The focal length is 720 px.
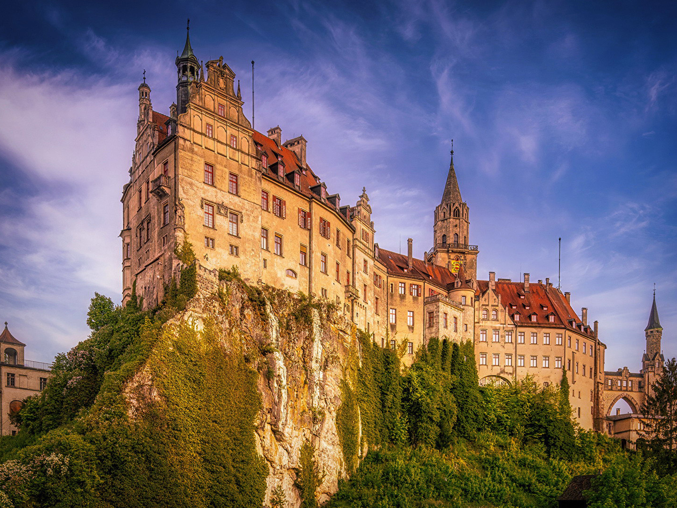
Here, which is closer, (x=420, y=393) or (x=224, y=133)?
(x=224, y=133)

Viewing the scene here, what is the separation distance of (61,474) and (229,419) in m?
10.4

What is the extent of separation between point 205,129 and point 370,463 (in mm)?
29692

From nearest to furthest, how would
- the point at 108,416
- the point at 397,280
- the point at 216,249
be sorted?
the point at 108,416 → the point at 216,249 → the point at 397,280

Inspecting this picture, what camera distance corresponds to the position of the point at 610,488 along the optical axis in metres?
51.3

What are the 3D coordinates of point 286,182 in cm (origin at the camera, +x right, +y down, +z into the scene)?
(-408, -559, 5682)

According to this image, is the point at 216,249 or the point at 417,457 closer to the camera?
the point at 216,249

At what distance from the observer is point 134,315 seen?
163 ft

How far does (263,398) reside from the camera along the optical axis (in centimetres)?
4866

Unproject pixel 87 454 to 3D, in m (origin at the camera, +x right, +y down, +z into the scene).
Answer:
(-13.58, 10.86, 39.49)

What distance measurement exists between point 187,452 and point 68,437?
262 inches

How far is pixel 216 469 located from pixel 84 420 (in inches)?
322

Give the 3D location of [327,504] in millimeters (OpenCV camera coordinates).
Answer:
(-816, 18586, 53512)

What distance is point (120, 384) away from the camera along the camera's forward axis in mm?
42278

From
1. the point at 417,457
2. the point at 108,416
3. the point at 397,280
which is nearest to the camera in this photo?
the point at 108,416

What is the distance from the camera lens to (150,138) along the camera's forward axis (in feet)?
177

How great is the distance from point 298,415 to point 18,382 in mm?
37840

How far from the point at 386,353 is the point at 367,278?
23.7ft

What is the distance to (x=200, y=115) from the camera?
5120cm

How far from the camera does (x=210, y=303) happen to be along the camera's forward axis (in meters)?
47.7

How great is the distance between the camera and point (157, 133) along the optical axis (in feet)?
176

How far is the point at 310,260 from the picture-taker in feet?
190

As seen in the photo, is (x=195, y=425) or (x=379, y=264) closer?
(x=195, y=425)
